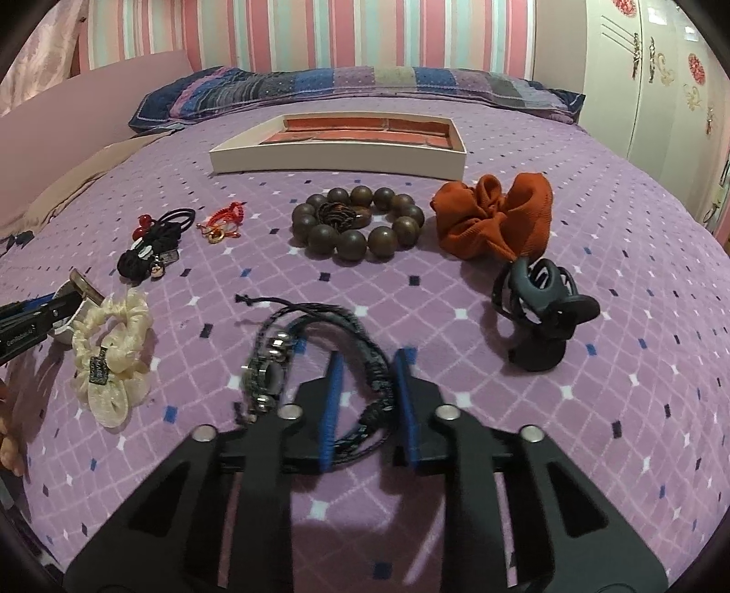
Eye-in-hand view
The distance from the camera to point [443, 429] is 7.2 centimeters.
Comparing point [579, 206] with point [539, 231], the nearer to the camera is point [539, 231].
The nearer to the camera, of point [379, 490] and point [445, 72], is point [379, 490].
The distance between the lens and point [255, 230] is 21.0 centimeters.
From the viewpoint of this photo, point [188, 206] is 26.1 centimeters away.
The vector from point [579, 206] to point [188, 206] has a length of 45.2 centimeters.
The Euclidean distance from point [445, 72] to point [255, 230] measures 116.6 centimeters.
